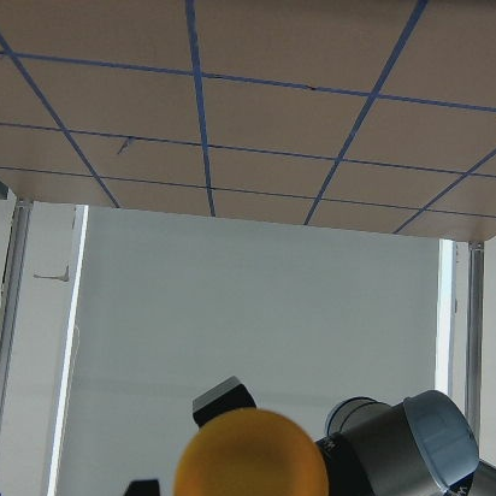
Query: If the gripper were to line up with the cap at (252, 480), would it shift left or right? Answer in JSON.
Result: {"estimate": "left"}
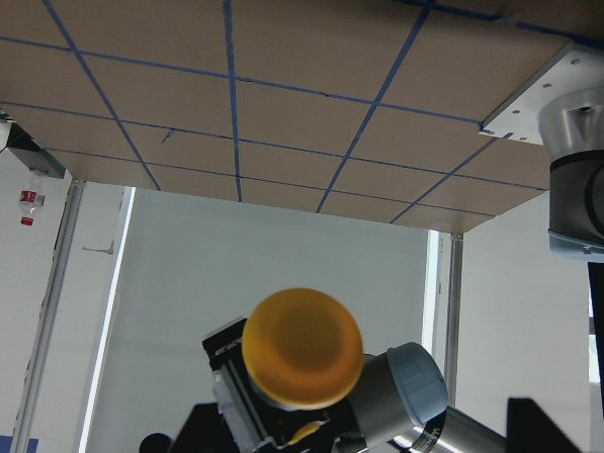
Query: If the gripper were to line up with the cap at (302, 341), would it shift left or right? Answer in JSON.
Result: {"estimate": "left"}
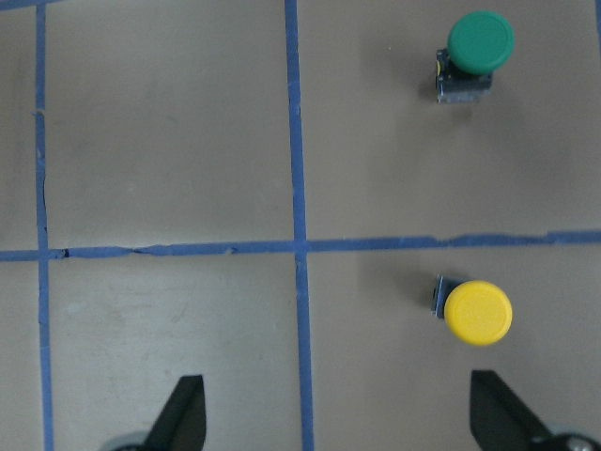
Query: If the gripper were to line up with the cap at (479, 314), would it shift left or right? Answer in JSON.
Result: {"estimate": "right"}
